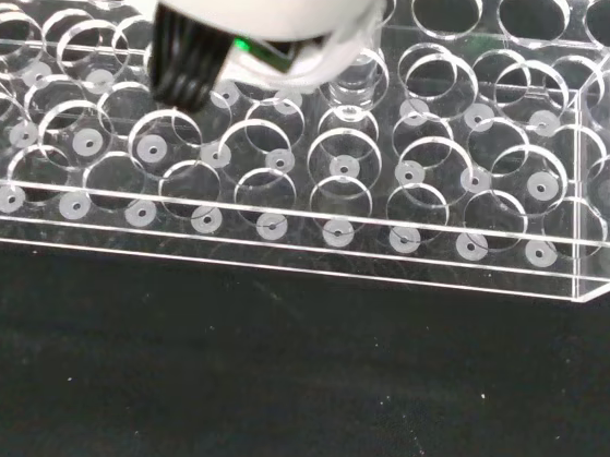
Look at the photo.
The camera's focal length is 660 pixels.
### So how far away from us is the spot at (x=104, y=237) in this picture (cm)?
Measured from the camera, the spot at (x=104, y=237) is 24.3 cm away.

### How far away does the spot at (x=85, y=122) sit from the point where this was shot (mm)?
The camera is separated from the spot at (x=85, y=122) by 255 mm.

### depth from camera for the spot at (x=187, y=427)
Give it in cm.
In this image, the depth of the spot at (x=187, y=427) is roughly 22.4 cm.

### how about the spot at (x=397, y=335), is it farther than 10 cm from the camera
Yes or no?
Yes.

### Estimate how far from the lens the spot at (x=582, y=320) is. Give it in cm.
The camera sees the spot at (x=582, y=320) at a depth of 23.5 cm.

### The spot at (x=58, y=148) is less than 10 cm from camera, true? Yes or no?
No.

